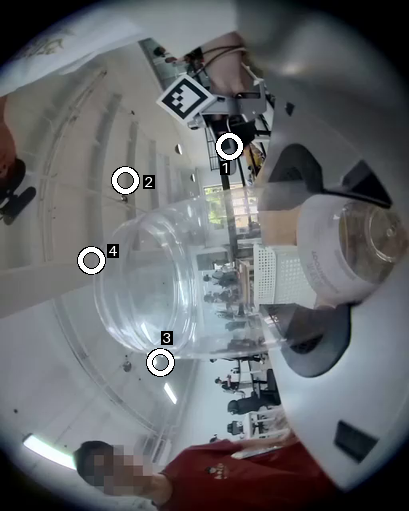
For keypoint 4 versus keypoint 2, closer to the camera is keypoint 4.
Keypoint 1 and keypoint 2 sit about 456 cm from each other.
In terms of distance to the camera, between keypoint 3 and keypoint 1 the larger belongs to keypoint 3.
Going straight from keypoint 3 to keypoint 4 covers 399 cm.
